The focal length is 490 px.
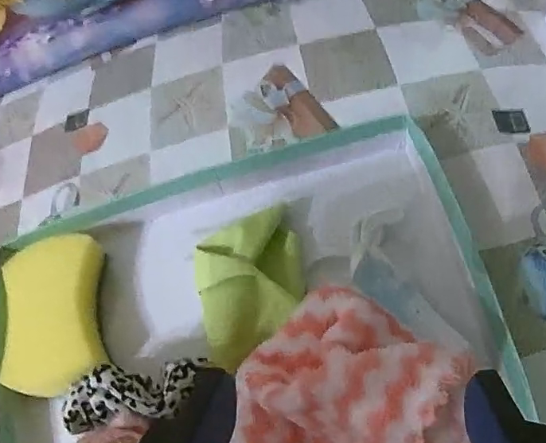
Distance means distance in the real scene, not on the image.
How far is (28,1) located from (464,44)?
37.9 centimetres

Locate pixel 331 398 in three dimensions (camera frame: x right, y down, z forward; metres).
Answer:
(0.022, 0.069, 0.181)

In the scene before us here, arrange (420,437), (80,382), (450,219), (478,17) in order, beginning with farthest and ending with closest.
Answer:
(478,17), (450,219), (80,382), (420,437)

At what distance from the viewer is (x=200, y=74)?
1.222 ft

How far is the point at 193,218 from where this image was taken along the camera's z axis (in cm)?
30.8

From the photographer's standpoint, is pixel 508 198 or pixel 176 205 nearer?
pixel 508 198

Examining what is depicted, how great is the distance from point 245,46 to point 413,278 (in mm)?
233

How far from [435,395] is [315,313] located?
0.076 m

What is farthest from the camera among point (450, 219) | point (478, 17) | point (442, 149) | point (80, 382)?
point (478, 17)

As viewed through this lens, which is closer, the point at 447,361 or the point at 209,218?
the point at 447,361

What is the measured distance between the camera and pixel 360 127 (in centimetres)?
28.0

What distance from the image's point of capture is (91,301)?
0.279 metres

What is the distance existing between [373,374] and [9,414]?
22.9cm

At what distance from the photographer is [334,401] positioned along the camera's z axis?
0.180 m

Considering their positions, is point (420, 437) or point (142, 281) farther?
point (142, 281)

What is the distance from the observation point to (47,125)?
39.6cm

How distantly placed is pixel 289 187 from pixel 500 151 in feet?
0.444

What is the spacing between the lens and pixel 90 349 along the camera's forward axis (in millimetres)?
254

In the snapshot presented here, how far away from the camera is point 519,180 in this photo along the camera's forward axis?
272mm

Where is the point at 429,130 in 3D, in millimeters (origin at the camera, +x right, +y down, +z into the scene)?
(99, -59, 300)

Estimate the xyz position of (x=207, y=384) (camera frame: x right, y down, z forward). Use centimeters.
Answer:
(-1.6, 3.6, 10.6)

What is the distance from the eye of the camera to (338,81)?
0.335 m

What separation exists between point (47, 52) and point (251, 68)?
0.713 feet
